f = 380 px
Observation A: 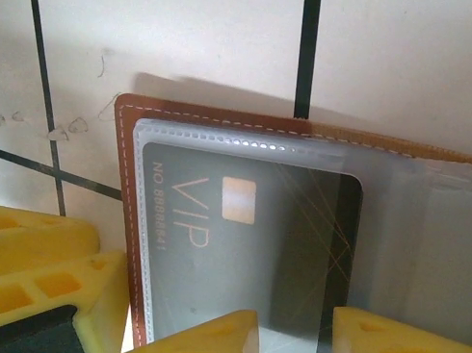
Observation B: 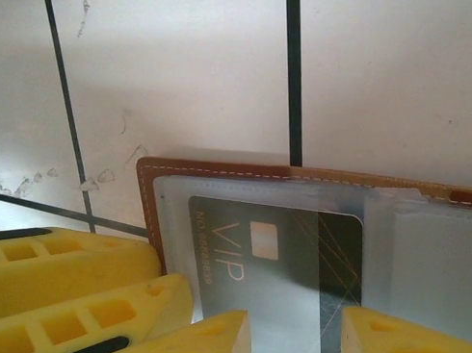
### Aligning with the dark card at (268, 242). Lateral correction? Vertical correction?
Left by 0.007 metres / up by 0.010 metres.

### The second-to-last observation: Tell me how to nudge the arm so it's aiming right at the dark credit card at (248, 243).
Left by 0.011 metres / up by 0.018 metres.

